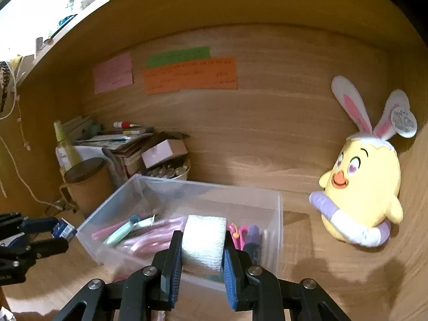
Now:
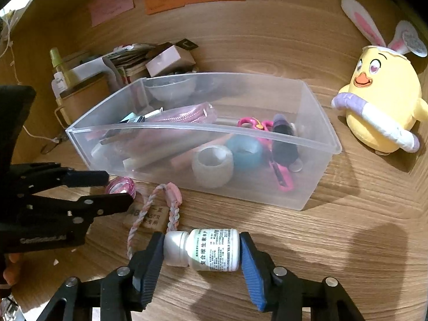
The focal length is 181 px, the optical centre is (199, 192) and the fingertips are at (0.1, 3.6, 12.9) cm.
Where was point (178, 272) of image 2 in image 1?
out of view
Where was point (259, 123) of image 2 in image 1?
[236, 230]
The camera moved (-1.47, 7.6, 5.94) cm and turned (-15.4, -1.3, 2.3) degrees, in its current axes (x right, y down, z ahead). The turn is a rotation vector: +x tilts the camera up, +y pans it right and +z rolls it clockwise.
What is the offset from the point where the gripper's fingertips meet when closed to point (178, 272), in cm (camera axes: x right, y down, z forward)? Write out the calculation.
Match in image 1: out of view, so can't triangulate
Estimated depth ≈ 12.6 cm
Right of the camera ≈ -1.5 cm
Down from the camera ≈ 6.0 cm
From the fingertips = (right, down, depth) − fingertips = (-1.5, 6.0, 12.6) − (0.1, 3.6, 12.9) = (-1.6, 2.4, -0.3) cm
If I closed now, would that point be between the fingertips? no
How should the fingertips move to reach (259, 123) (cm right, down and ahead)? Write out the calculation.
Match in image 1: (236, 230)
Lens distortion: too large to triangulate
Estimated depth ≈ 22.6 cm
Right of the camera ≈ 8.2 cm
Down from the camera ≈ -9.6 cm
From the fingertips = (right, down, depth) − fingertips = (8.2, -9.6, 22.6) − (0.1, 3.6, 12.9) = (8.1, -13.2, 9.7) cm
If I closed now, would that point be between the fingertips? no
